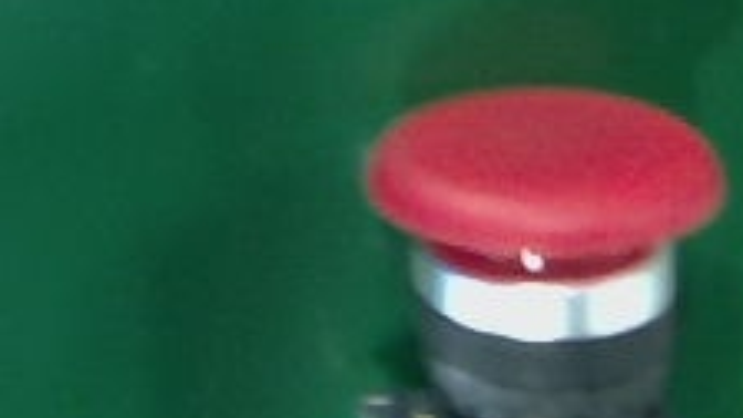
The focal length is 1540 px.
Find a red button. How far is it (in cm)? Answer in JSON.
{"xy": [578, 180], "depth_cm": 18.2}
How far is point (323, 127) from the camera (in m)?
0.191
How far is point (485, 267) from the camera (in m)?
0.185
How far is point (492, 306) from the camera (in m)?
0.185
